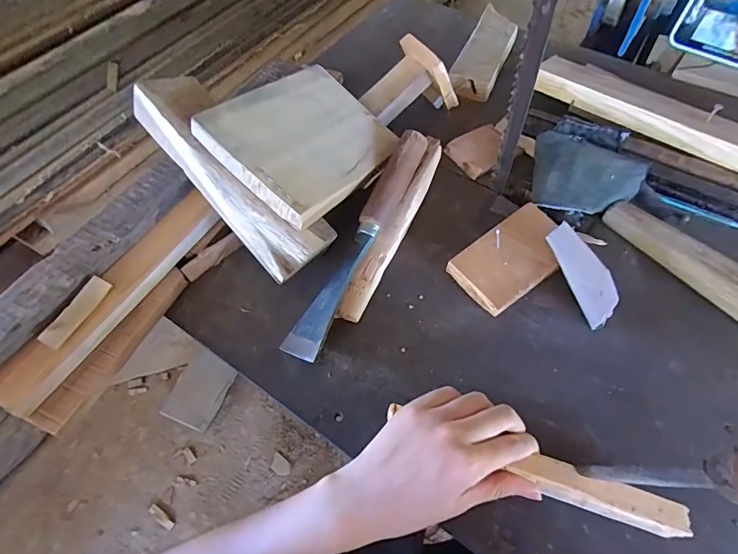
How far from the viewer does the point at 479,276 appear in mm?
407

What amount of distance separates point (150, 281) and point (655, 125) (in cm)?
56.0

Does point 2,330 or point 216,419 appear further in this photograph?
point 216,419

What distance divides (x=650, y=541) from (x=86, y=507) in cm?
116.7

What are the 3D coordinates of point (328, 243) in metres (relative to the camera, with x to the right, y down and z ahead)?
(-0.039, -0.032, 0.408)

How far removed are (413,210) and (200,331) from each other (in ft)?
0.816

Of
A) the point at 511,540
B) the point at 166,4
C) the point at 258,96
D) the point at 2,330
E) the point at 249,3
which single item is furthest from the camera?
the point at 249,3

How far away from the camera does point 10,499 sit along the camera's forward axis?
1.019 m

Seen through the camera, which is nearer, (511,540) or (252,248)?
(511,540)

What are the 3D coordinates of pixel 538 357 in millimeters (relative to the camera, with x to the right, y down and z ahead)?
(153, 72, 386)

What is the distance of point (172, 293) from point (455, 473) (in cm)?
30.8

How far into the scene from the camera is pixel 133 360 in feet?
3.730

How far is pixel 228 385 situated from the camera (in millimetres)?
1107

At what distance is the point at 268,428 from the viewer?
1.079 metres

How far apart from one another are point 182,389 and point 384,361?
0.839m

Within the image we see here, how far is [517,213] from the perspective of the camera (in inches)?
17.36

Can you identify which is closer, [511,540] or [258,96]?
[511,540]

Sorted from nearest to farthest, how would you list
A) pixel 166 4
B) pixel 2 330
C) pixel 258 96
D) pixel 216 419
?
1. pixel 2 330
2. pixel 258 96
3. pixel 216 419
4. pixel 166 4

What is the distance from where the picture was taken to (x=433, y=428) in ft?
0.932

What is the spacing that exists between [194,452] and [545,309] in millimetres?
966

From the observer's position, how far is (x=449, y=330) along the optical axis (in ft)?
1.315

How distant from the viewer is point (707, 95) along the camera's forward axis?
556 millimetres

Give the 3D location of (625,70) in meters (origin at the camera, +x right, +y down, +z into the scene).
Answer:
(0.350, -0.283, 0.584)
